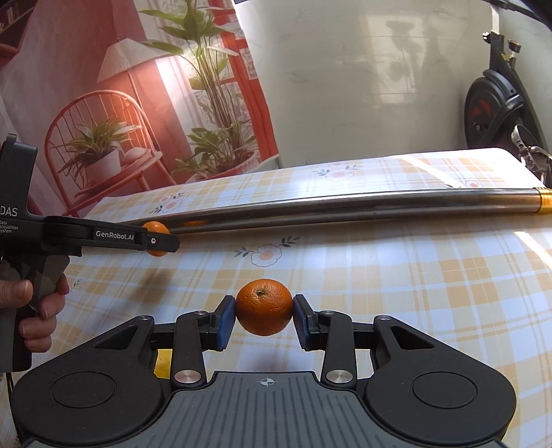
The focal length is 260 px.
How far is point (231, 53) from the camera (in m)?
0.828
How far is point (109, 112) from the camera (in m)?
0.706
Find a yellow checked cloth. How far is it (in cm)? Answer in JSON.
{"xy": [472, 282], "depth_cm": 15.9}
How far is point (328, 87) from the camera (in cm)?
106.8
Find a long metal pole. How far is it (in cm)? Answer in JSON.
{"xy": [462, 201], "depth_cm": 20.1}
